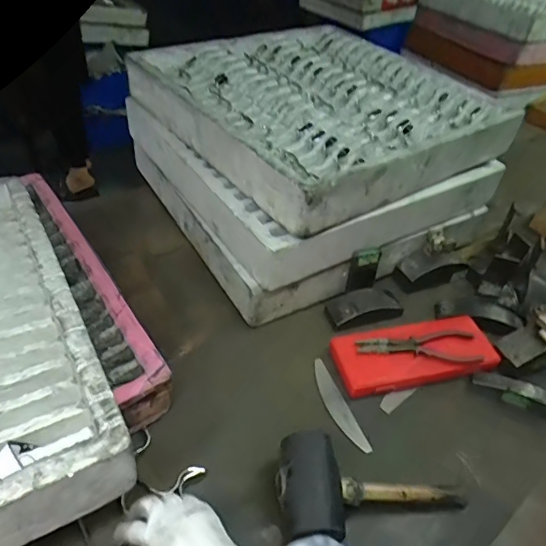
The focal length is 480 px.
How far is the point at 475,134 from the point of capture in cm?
79.6

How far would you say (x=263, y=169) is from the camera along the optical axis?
0.665 m

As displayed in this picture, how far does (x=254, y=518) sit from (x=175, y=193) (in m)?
0.578

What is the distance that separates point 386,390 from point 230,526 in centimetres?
28.8

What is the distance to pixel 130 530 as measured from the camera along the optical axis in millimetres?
475

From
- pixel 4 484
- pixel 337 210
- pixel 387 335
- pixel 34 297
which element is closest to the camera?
pixel 4 484

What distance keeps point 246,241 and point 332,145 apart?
202mm

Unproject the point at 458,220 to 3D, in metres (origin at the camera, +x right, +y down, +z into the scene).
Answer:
(0.368, -0.105, 0.946)

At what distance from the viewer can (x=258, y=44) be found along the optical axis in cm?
103.7

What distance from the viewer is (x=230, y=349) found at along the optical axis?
75.4cm

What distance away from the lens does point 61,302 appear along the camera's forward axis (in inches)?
22.08

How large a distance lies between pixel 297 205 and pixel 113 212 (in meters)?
0.463

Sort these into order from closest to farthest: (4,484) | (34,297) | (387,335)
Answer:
1. (4,484)
2. (34,297)
3. (387,335)

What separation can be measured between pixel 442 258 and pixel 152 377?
597 millimetres

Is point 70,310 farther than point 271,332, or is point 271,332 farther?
point 271,332

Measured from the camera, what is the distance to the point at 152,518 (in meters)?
0.477

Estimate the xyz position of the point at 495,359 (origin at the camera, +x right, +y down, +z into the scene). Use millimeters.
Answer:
(345, 134, 739)

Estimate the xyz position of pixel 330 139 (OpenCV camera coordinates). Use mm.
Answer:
(89, -207, 737)

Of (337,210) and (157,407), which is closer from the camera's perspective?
(157,407)

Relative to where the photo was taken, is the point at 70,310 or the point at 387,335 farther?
the point at 387,335

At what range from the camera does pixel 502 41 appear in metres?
1.707

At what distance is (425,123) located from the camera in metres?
0.825

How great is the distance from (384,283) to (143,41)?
2178 mm
